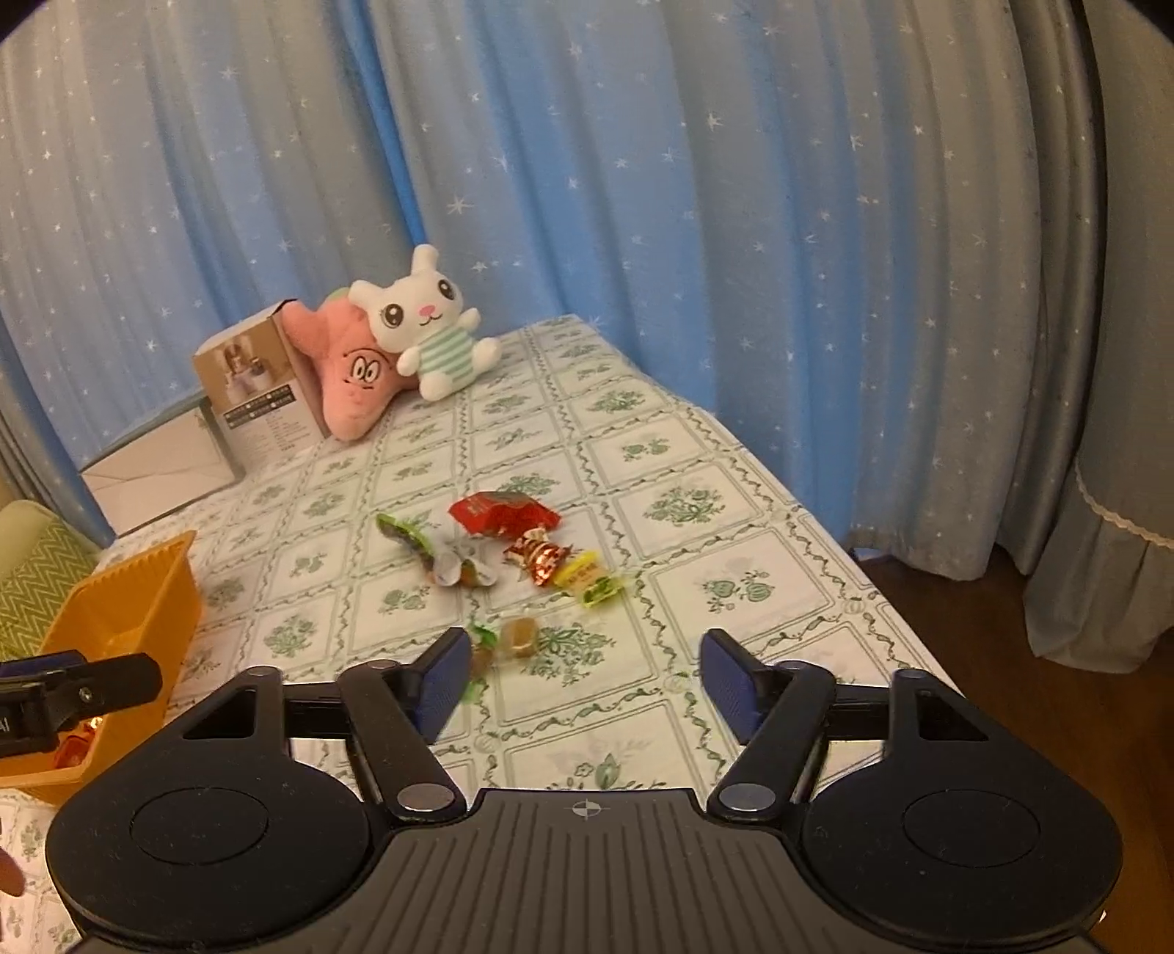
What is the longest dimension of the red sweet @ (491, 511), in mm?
approximately 77 millimetres

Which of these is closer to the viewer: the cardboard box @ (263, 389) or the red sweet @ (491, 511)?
the red sweet

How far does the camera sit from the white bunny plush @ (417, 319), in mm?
approximately 591 millimetres

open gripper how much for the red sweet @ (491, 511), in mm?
approximately 31 millimetres

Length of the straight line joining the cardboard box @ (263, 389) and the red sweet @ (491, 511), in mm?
approximately 452 millimetres

